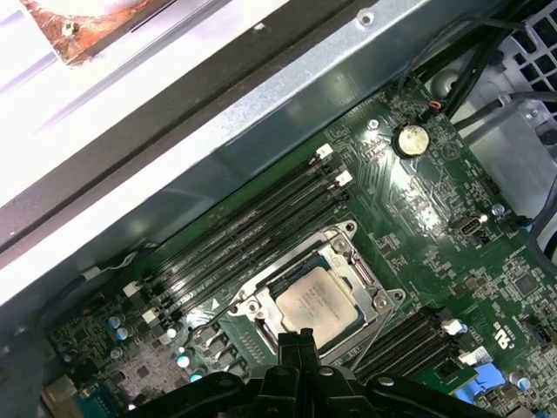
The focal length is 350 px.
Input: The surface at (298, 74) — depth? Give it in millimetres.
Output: About 80 mm.
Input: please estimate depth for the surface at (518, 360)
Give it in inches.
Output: About 9.0 in.
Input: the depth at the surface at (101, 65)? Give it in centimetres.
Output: About 25.3 cm.
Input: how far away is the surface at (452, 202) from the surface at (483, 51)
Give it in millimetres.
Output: About 107 mm.
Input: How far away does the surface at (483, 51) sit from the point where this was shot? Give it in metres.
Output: About 0.235 m.
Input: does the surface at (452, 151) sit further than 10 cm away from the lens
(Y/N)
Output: Y.
